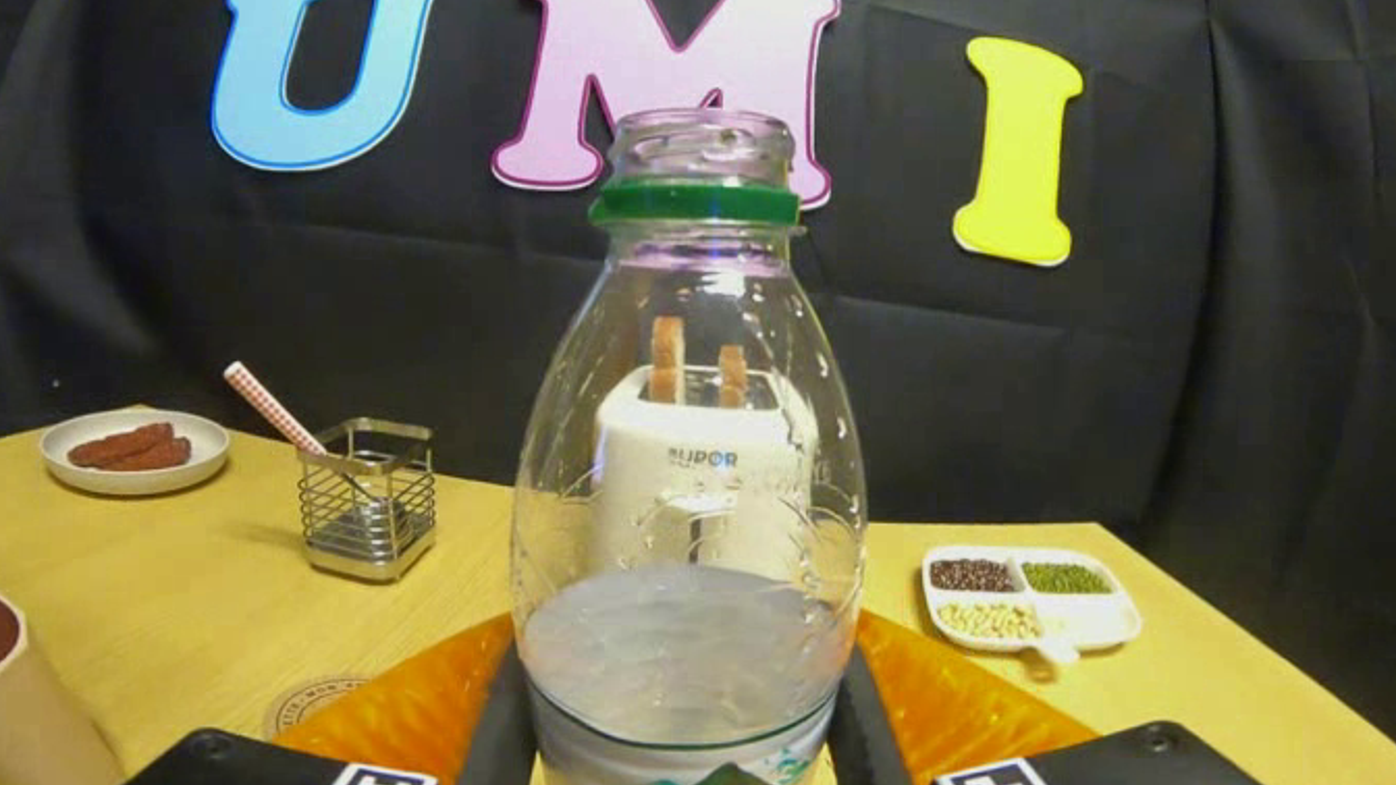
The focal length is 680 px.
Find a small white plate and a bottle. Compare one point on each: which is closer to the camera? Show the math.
Small white plate: pixel (121, 482), depth ≈ 41.6 cm
Bottle: pixel (694, 468), depth ≈ 9.2 cm
Compare the depths: 9.2 < 41.6
Closer: bottle
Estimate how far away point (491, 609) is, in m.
0.382
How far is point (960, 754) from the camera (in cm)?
7.9
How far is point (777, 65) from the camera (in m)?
0.651
